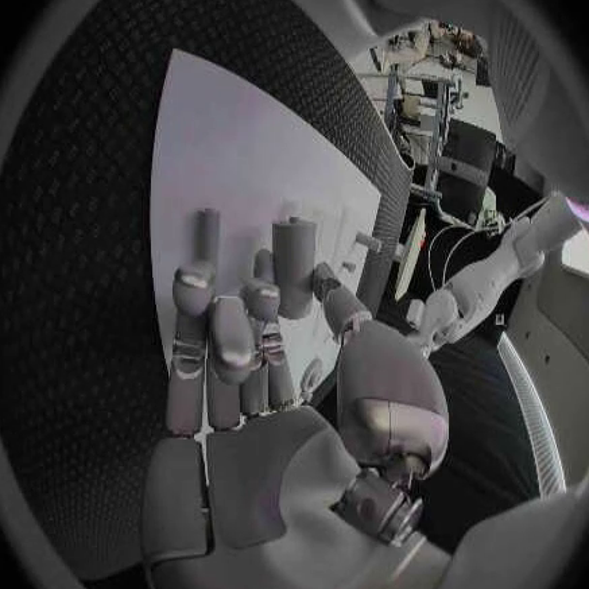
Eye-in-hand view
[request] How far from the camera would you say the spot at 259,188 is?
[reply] roughly 13.6 centimetres
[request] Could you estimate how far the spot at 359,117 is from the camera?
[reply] roughly 20.9 centimetres
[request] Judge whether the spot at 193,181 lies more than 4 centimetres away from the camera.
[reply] yes
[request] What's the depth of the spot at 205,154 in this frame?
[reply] roughly 9.6 centimetres
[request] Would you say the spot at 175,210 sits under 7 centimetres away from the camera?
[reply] no
